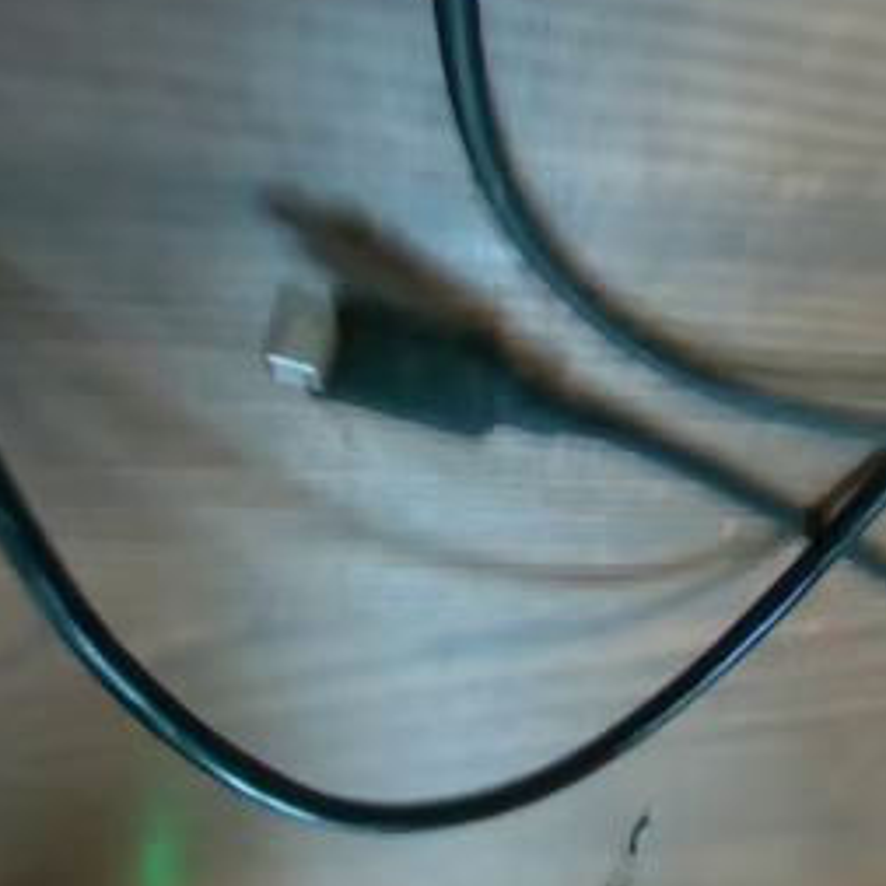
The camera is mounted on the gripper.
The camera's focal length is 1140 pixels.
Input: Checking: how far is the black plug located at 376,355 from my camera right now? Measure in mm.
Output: Roughly 128 mm
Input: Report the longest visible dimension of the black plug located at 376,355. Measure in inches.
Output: Roughly 1.6 in
